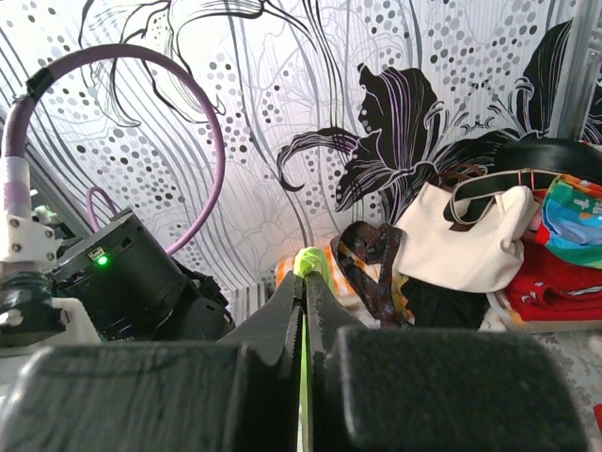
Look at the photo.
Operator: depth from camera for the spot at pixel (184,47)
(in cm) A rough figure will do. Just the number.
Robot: 60
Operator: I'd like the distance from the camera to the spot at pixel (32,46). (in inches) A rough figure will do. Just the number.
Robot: 23
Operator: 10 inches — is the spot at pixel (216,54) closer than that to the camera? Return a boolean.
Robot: false
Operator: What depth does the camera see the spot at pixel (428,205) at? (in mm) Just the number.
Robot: 810
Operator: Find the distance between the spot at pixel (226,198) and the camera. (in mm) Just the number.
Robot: 813
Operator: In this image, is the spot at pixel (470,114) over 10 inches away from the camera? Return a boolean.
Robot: true
